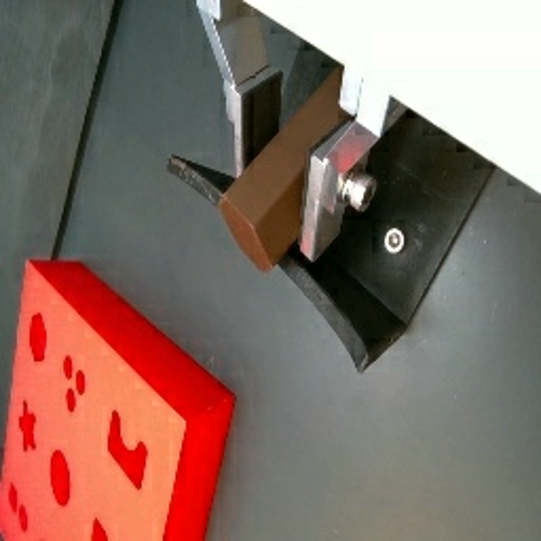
The real-world distance between pixel (233,286) and pixel (28,510) is approximately 27.0 centimeters.
The segment joining pixel (332,282) and pixel (104,419) has a length of 19.1 centimeters.
The depth at pixel (233,286) is 24.0 centimeters.
